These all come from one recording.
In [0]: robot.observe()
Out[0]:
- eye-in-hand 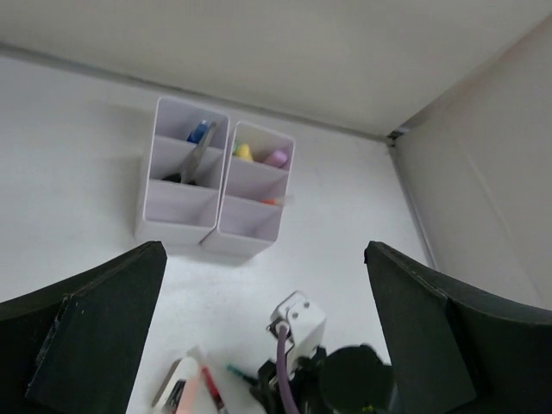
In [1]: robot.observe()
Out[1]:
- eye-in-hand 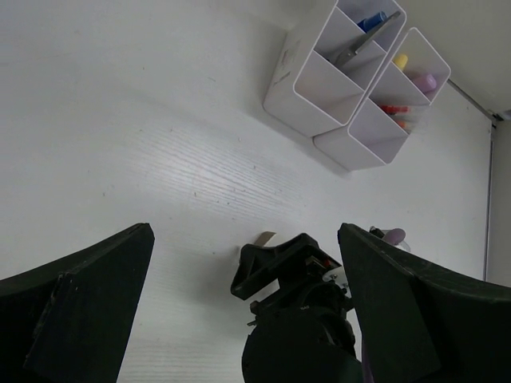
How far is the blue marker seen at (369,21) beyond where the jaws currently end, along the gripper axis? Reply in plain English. 31.9 cm more.
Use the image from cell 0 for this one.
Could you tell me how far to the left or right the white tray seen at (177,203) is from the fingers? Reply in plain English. 13.2 cm to the left, more or less.
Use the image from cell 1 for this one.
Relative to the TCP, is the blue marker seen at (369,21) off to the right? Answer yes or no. Yes.
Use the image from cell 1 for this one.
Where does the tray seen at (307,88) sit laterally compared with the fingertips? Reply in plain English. 7.5 cm to the right or so.
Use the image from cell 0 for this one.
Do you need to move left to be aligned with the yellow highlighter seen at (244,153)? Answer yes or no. Yes.
